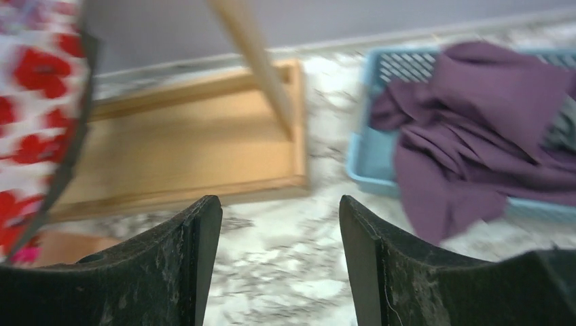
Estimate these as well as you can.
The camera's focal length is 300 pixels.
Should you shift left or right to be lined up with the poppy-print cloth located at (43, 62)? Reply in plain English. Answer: left
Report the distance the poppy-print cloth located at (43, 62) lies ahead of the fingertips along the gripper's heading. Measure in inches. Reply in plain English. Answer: 9.0 in in the pointing direction.
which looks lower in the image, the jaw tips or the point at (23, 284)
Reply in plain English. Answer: The point at (23, 284) is lower in the image.
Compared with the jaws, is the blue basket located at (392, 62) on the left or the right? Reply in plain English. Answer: Easy: right.
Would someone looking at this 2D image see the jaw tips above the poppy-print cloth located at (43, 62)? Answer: No.
